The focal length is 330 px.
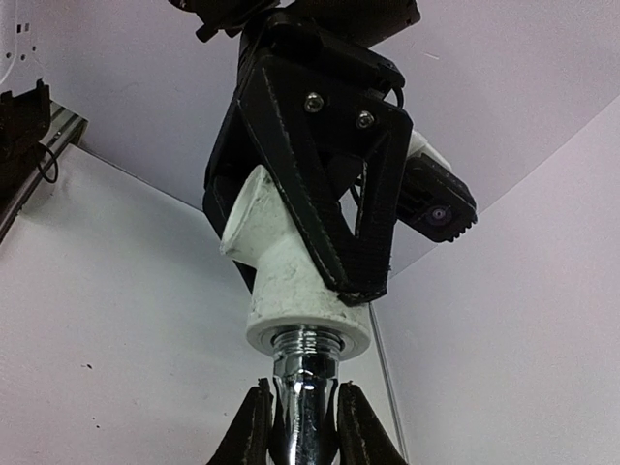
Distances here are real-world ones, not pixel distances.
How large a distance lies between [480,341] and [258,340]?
24.43 inches

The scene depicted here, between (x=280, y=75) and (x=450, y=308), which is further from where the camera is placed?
(x=450, y=308)

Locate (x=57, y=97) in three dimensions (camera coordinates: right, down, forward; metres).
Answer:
(-0.400, -0.221, 0.412)

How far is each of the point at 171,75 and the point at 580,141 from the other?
79.8 centimetres

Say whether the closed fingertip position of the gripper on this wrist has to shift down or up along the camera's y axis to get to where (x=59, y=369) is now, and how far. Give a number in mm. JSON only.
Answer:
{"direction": "down", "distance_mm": 92}

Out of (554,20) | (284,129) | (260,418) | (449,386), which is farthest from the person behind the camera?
(449,386)

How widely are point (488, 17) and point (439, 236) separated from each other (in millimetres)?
441

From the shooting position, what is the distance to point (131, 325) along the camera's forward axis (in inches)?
14.24

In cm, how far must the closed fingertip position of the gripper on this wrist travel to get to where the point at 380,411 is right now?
57.6

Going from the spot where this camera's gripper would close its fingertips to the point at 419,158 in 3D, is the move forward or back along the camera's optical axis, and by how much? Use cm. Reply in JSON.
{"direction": "forward", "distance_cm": 7.2}

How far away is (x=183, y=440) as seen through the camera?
12.38 inches

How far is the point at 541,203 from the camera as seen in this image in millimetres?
572

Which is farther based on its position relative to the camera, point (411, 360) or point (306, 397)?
point (411, 360)

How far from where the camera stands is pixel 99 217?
0.413 meters

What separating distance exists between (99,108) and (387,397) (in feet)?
2.446

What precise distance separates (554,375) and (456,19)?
1.953 ft

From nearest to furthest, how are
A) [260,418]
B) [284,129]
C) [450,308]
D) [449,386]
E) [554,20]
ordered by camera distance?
[260,418] → [284,129] → [554,20] → [449,386] → [450,308]

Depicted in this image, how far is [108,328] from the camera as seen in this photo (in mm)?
336

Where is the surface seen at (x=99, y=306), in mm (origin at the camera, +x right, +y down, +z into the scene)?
(-244, 88, 343)

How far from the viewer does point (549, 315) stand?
1.557 feet

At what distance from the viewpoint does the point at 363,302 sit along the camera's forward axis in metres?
0.090

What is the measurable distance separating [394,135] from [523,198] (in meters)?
0.663

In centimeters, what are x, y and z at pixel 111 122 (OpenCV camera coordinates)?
(-31.0, -17.9, 46.1)

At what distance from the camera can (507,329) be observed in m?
0.533

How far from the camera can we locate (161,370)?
1.157ft

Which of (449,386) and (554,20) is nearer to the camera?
(554,20)

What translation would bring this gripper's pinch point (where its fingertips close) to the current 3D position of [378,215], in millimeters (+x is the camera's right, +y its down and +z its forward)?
(21, -57, 7)
